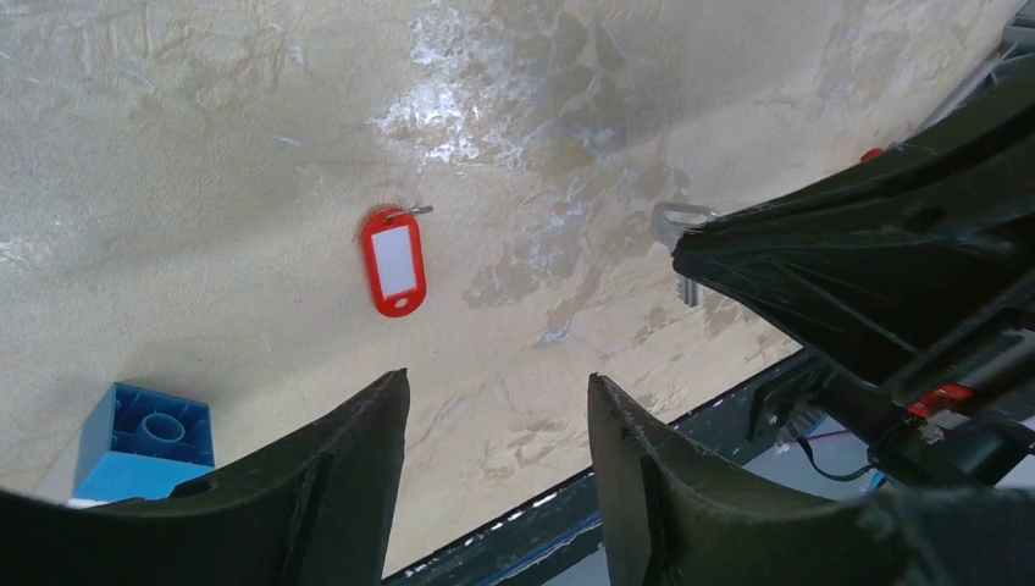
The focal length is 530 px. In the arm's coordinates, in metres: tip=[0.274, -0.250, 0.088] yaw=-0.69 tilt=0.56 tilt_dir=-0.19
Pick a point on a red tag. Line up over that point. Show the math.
Red tag: at (389, 237)
Spot straight below the gripper: (407, 262)
Gap right in the image ≈ -0.007 m
Gap up in the image ≈ 0.013 m
Image right, in the arm's axes = (cos(yaw), sin(yaw)) = (cos(-0.69), sin(-0.69)) = (0.771, -0.637)
Image up, in the arm's axes = (-sin(yaw), cos(yaw)) = (0.637, 0.771)
Move = gap right × image right + gap up × image up = -0.007 × (0.771, -0.637) + 0.013 × (0.637, 0.771) = (0.003, 0.014) m
New position = tip + move = (0.274, -0.250) + (0.003, 0.014) = (0.277, -0.236) m
Length of the move = √(0.003² + 0.014²) = 0.014 m
Lined up before the move (within 0.02 m)? 0.014 < 0.02, so yes
